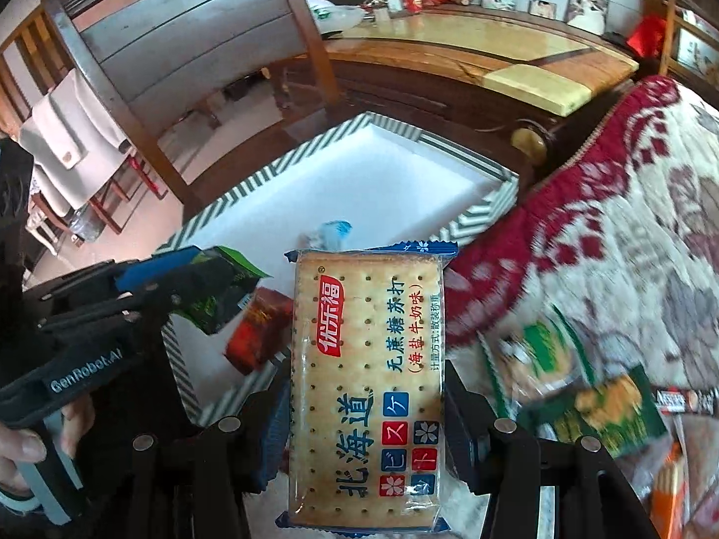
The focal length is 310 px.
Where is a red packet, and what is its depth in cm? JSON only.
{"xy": [260, 334], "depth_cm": 20.8}
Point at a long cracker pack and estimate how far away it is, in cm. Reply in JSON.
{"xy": [367, 450], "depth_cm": 9.3}
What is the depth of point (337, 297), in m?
0.110
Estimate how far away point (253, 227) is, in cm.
31.8
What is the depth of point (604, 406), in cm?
13.0
